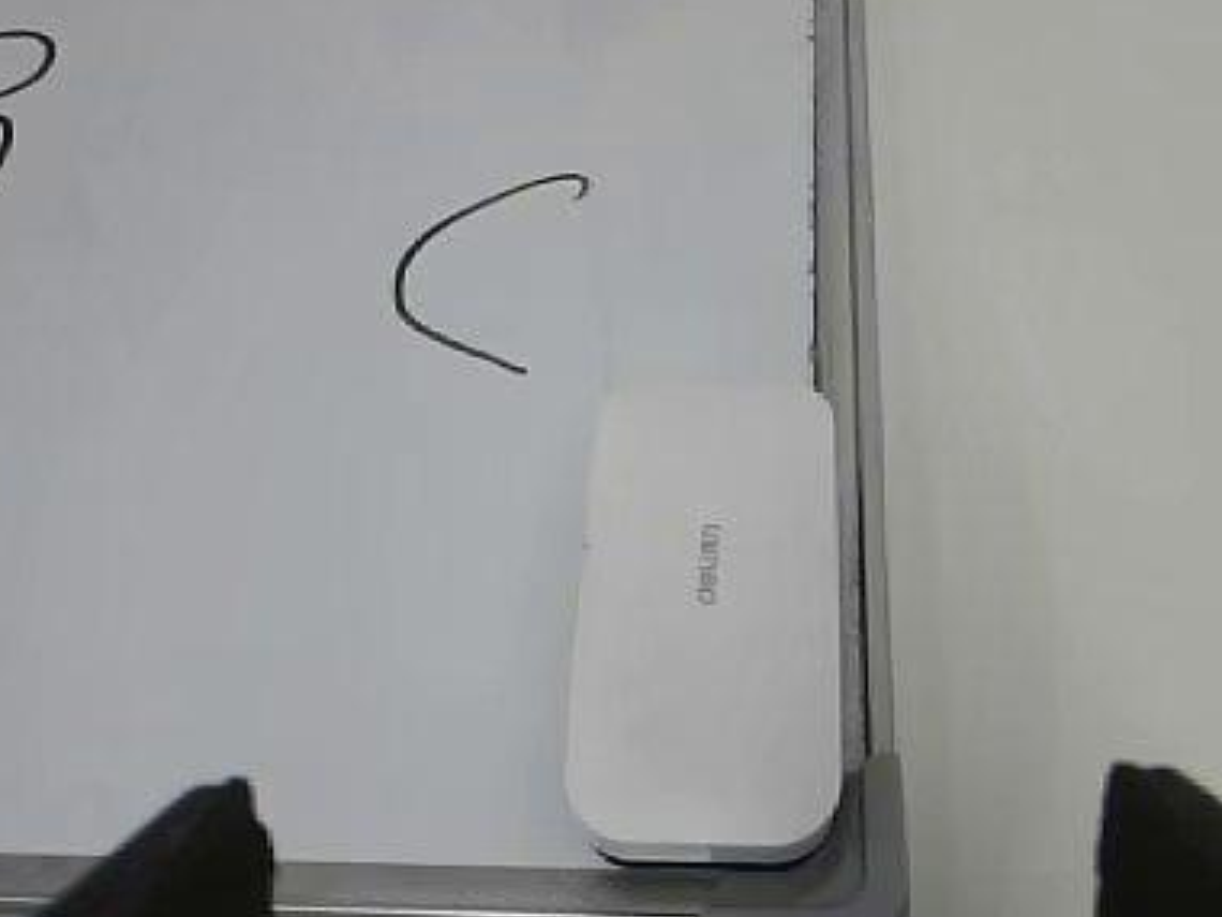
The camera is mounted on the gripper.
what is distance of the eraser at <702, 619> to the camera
Around 36.5 cm
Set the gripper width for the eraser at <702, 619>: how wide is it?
Around 6.3 cm
